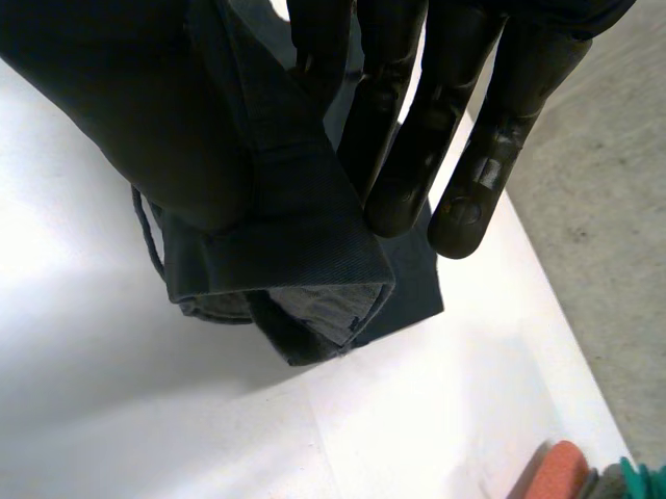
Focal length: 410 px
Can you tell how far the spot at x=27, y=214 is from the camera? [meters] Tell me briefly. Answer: 0.226 metres from the camera.
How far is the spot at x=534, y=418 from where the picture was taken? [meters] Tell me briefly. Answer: That's 0.474 metres.
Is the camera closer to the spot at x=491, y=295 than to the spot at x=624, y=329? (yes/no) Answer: Yes
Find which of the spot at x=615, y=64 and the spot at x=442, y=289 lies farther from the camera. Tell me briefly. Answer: The spot at x=615, y=64, I'd say.
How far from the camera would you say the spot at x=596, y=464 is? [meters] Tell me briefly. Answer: I'd say 0.531 metres.
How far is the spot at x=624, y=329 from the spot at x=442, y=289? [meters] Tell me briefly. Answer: My estimate is 0.362 metres.
